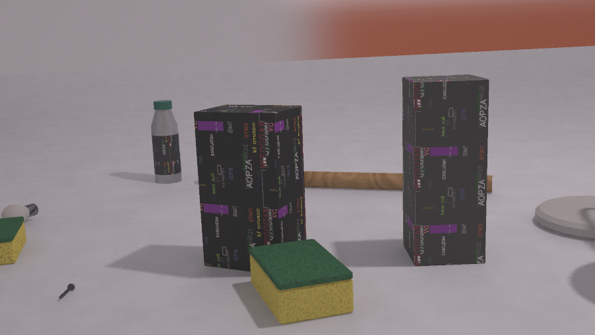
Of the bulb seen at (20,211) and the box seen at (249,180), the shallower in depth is the box.
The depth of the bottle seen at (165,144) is 108.6 cm.
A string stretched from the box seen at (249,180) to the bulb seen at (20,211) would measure 38.3 cm.
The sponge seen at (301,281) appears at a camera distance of 55.0 cm.
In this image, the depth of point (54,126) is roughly 188.1 cm.
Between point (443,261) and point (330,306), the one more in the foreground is point (330,306).
